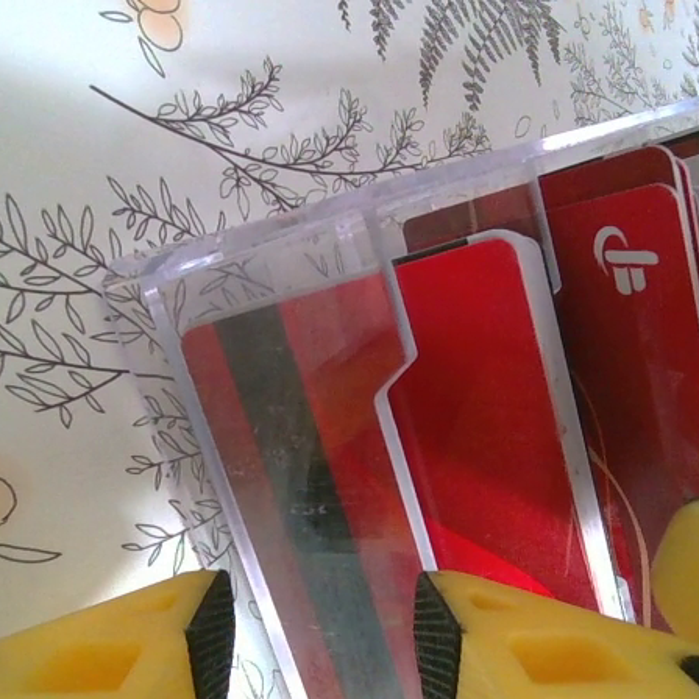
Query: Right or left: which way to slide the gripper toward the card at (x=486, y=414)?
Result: right
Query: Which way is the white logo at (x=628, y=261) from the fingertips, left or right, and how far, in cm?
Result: right by 4.3 cm
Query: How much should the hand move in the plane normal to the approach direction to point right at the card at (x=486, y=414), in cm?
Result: right by 2.4 cm, up by 2.6 cm
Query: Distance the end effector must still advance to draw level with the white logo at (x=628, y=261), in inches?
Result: around 0.6 in
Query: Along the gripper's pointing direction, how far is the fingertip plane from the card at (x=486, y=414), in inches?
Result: around 0.4 in
